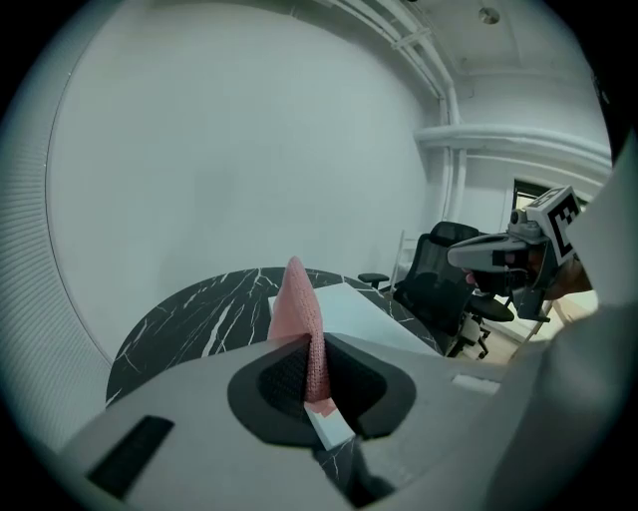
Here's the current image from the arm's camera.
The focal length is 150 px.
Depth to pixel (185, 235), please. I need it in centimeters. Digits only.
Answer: 60.6
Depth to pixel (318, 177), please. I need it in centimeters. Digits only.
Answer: 93.4
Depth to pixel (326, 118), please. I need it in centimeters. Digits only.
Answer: 81.8
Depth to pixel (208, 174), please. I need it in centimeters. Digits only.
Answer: 59.2
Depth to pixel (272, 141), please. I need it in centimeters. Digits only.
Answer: 71.4
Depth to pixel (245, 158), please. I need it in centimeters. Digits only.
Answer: 67.0
